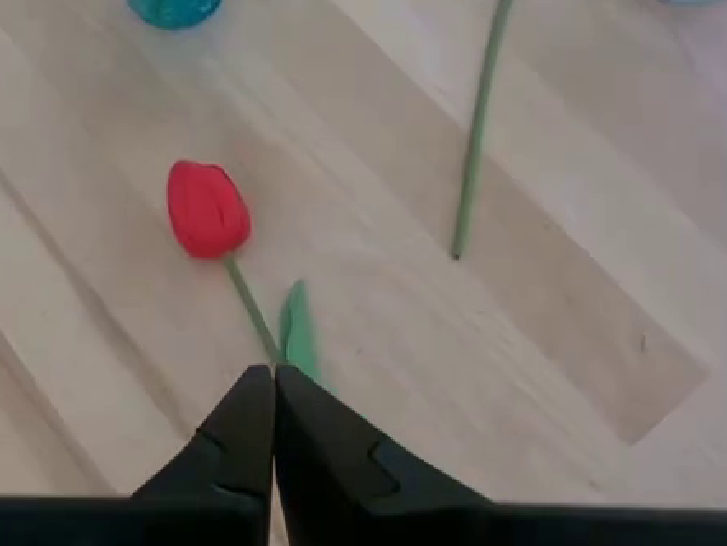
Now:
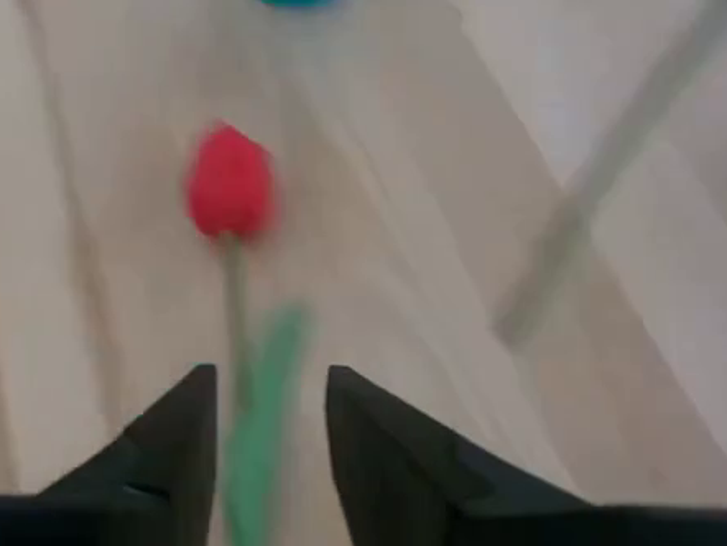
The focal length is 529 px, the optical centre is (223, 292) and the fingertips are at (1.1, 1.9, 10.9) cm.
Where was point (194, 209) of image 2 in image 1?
[187, 243]
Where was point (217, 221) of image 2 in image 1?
[214, 247]
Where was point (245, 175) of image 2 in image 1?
[221, 202]
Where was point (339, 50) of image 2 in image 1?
[241, 54]
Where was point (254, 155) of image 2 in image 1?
[221, 182]
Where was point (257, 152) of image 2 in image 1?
[221, 177]
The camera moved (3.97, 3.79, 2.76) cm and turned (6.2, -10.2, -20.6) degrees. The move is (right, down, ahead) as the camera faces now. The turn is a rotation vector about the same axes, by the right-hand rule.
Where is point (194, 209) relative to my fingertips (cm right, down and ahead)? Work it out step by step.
In image 1: (187, 243)
Lens distortion: small
With the camera's turn undone = (187, 243) rotated by (-6.2, 10.2, 20.6) degrees = (289, 306)
Shift in y = 306 - 209 = 97 px
Pixels from centre = 306 - 292 = 14 px
Depth = (focal length * move down - pixels from centre * move ahead) / shift = (529 * 3.79 - 14 * 2.76) / 97 = (2004.91 - 38.64) / 97 = 1966.27 / 97 = 20.3 cm
Right of the camera = (x - centre x) * depth / focal length = (194 - 223) * 20.3 / 529 = -1.1 cm
Down from the camera = (y - centre y) * depth / focal length = (209 - 292) * 20.3 / 529 = -3.2 cm
Offset = (right, down, depth) - fingertips = (-1.1, -3.2, 20.3) - (1.1, 1.9, 10.9) = (-2.2, -5.1, 9.4) cm
Between the fingers? no
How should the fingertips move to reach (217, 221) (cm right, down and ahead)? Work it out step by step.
In image 1: (214, 247)
Lens distortion: small
With the camera's turn undone = (214, 247) rotated by (-6.2, 10.2, 20.6) degrees = (313, 320)
Shift in y = 320 - 221 = 99 px
Pixels from centre = 320 - 292 = 28 px
Depth = (focal length * move down - pixels from centre * move ahead) / shift = (529 * 3.79 - 28 * 2.76) / 99 = (2004.91 - 77.28) / 99 = 1927.63 / 99 = 19.5 cm
Right of the camera = (x - centre x) * depth / focal length = (217 - 223) * 19.5 / 529 = -0.2 cm
Down from the camera = (y - centre y) * depth / focal length = (221 - 292) * 19.5 / 529 = -2.6 cm
Offset = (right, down, depth) - fingertips = (-0.2, -2.6, 19.5) - (1.1, 1.9, 10.9) = (-1.3, -4.5, 8.6) cm
Between the fingers? no
